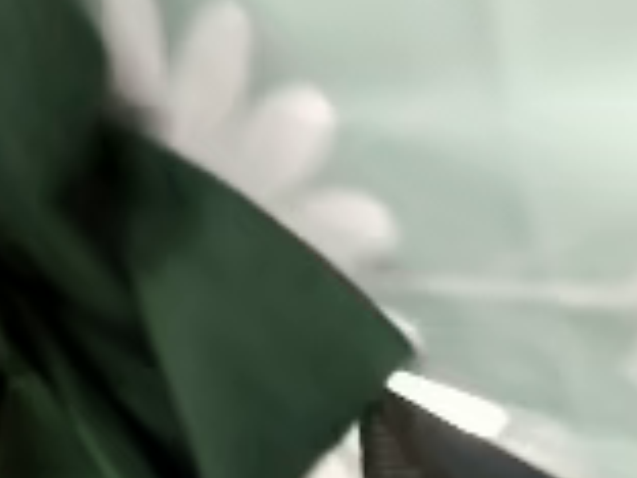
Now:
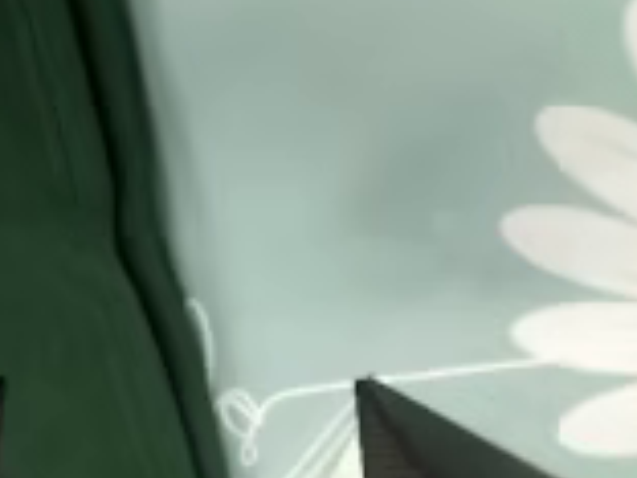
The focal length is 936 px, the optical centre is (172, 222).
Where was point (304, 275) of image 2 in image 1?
out of view
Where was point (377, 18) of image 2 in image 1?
out of view
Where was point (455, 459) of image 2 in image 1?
on the gripper
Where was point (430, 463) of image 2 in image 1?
on the gripper
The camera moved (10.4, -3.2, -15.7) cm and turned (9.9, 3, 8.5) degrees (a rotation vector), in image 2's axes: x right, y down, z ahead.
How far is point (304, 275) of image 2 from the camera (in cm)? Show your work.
Match in image 1: out of view, so can't triangulate
Estimated depth ≈ 21.0 cm
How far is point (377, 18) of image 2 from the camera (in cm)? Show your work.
Match in image 1: out of view, so can't triangulate
Estimated depth ≈ 17.7 cm
